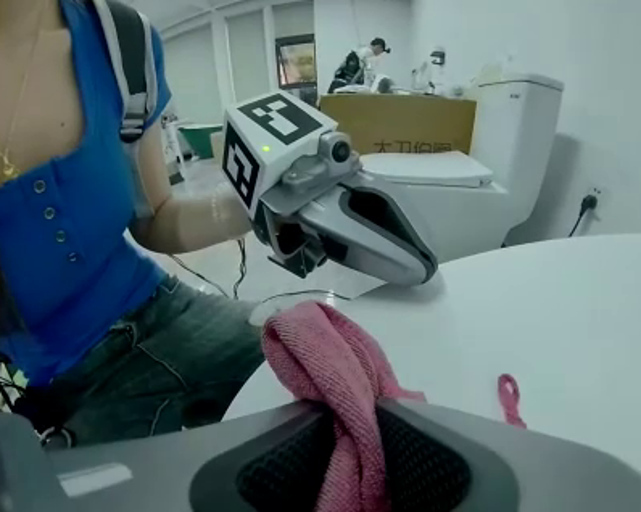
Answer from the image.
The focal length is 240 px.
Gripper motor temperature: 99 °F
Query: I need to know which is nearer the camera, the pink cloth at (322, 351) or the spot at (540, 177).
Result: the pink cloth at (322, 351)
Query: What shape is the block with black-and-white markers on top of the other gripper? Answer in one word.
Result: Cube
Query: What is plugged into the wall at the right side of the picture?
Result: It is a black plug with a cord.
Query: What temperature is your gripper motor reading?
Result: My gripper motor is reading 99 °F.
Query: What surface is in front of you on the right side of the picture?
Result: A white tabletop
